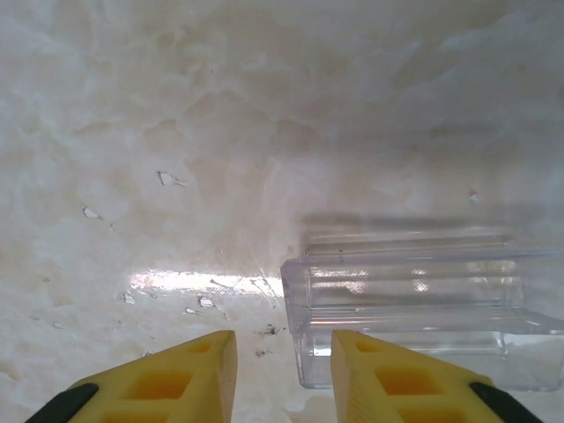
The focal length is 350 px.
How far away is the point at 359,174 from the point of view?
16.9 cm

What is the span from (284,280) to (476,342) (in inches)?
4.20

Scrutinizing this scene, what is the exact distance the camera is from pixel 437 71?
0.505 feet

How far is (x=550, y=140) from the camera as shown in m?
0.15

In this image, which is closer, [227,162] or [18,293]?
[227,162]

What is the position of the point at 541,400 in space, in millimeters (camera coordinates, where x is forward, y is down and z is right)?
(184, 99, 139)

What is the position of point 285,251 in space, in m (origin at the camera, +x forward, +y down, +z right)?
(0.184, 0.019, 0.002)

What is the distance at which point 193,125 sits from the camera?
6.86 inches

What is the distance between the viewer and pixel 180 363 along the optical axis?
0.07 m

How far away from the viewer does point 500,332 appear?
0.18m

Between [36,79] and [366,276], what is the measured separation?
201 millimetres

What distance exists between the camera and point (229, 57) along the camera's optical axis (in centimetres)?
16.4

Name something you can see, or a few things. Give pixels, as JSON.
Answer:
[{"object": "clear box", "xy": [405, 308]}]

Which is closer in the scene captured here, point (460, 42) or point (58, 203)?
point (460, 42)

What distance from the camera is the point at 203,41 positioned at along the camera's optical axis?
0.538 ft

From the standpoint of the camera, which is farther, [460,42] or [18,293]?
[18,293]

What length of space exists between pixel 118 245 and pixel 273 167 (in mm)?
101

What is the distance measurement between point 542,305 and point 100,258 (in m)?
0.24
